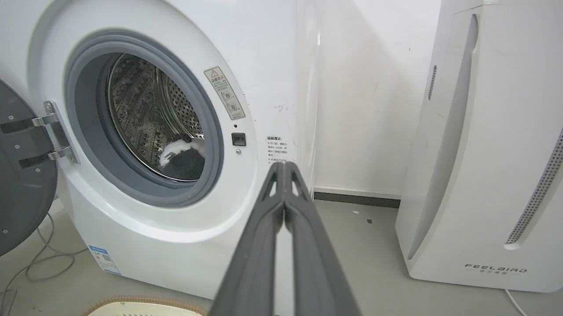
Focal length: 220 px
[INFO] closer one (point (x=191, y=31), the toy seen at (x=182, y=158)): point (x=191, y=31)
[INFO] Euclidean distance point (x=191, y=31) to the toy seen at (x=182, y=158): 32.4 cm
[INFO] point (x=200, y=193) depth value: 42.6 cm
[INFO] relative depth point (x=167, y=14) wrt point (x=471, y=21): -5.8 cm
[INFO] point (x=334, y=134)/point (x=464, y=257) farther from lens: point (x=334, y=134)
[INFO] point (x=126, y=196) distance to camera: 48.7 cm
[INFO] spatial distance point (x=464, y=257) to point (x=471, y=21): 53.7 cm
